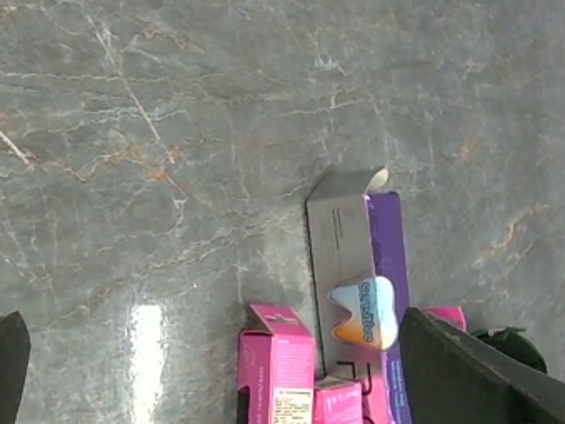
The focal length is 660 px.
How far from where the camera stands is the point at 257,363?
15.20 inches

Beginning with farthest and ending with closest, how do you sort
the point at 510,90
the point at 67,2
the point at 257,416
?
the point at 510,90 > the point at 257,416 > the point at 67,2

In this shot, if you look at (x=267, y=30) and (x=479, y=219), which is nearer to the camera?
(x=267, y=30)

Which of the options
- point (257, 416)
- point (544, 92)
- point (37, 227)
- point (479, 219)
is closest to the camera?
point (37, 227)

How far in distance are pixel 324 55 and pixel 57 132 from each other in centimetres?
23.4

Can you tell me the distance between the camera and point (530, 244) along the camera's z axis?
0.724m

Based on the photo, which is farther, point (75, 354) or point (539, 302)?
point (539, 302)

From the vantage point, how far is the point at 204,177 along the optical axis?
0.397m

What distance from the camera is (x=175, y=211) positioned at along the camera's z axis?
378mm

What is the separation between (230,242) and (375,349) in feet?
0.397

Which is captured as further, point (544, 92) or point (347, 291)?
point (544, 92)

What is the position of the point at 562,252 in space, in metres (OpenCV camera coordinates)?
(0.322, 0.048, 0.786)

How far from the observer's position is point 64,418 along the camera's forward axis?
1.024 ft

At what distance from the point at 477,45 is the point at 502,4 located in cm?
8.6

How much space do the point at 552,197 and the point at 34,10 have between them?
2.081 ft

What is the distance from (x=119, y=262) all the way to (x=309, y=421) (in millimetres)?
152

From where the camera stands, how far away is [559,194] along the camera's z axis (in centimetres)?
79.4

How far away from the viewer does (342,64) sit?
510mm

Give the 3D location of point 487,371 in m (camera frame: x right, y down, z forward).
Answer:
(0.032, 0.025, 0.106)

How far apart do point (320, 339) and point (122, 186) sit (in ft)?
0.619

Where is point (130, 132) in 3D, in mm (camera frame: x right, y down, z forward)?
(-85, -44, 361)

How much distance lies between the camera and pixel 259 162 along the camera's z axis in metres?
0.434

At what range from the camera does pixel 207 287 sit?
1.276ft
